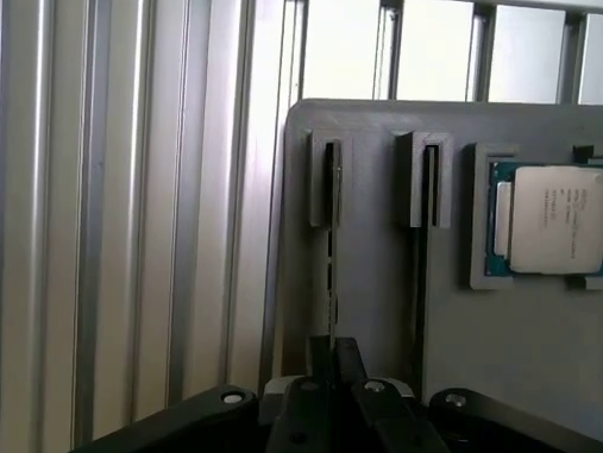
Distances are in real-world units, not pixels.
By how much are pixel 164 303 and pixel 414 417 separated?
0.430 ft

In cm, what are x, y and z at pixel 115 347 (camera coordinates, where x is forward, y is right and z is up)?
(19.8, -7.9, -5.2)

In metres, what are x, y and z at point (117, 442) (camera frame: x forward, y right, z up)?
(0.084, -0.033, -0.039)

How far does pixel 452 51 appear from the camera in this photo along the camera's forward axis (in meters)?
0.20

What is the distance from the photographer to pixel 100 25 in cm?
19.1

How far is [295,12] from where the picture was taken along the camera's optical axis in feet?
0.64

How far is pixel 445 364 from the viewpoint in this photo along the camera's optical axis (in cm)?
19.7

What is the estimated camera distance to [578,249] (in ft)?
0.60

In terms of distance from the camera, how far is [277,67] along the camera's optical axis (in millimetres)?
194

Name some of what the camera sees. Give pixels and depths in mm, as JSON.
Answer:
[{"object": "slatted worktop", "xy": [93, 225], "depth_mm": 196}, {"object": "grey holder", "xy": [532, 341], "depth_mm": 199}]

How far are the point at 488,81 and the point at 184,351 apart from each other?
0.17 metres

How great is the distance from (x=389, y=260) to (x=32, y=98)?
0.16 m

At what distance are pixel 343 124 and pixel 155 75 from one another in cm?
8.0

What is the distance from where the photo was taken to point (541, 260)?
18.3cm

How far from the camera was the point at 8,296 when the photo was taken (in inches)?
7.60
